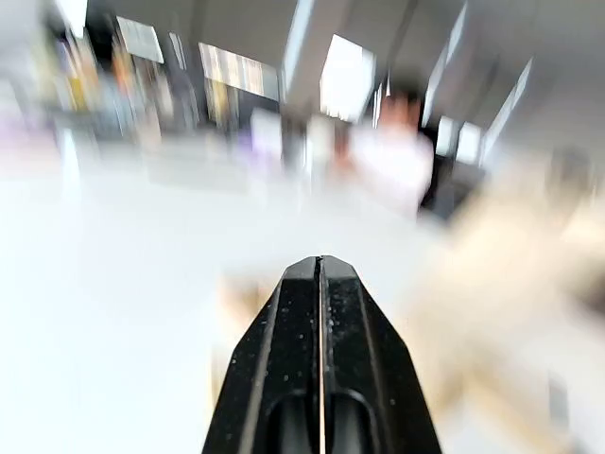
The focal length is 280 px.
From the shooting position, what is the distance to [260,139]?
862 mm

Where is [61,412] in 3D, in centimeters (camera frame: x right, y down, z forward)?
(-15.8, 10.5, 17.9)

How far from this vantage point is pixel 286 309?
0.067 meters

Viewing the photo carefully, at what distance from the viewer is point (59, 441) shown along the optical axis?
0.543 ft

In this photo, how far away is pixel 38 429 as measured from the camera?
0.547ft

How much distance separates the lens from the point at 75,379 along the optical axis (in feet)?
0.652

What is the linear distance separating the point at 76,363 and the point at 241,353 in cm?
22.4

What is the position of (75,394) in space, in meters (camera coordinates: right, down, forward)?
(-0.158, 0.099, 0.190)

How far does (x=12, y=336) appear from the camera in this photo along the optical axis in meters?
0.210

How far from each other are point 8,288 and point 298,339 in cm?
31.5

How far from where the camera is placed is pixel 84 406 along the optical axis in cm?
18.6

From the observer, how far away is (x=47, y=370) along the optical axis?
19.8 cm

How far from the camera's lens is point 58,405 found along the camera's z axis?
0.182 m

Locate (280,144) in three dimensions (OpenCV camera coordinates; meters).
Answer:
(-0.097, -0.308, 0.870)
